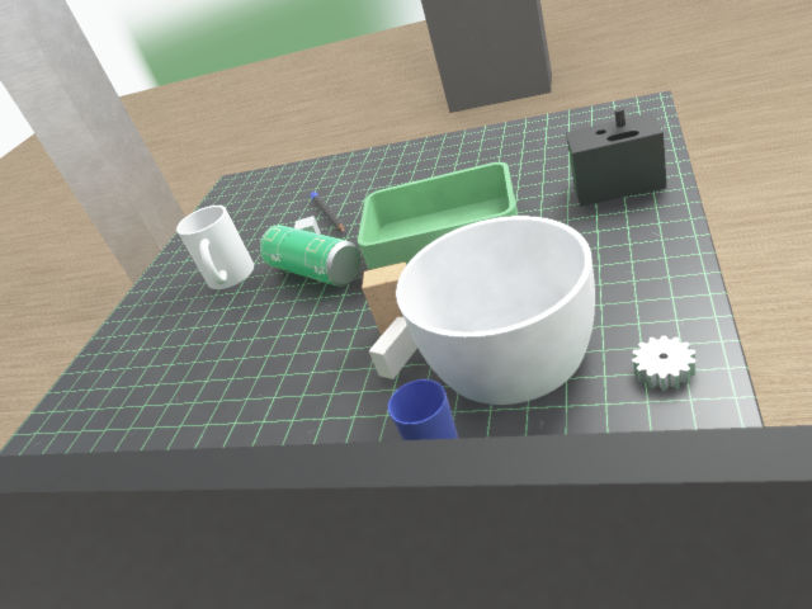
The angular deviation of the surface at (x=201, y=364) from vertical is 90°.
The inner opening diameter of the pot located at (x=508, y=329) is 155mm.
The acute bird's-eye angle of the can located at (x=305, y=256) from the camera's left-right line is 40°.
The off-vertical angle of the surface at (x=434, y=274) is 4°.
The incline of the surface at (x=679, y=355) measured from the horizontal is 0°.
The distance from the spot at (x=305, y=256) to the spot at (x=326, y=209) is 173mm.
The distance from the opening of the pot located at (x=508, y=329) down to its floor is 90mm.
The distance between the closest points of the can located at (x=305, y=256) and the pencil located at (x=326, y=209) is 53mm.
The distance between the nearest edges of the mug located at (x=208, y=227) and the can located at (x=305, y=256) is 32mm.
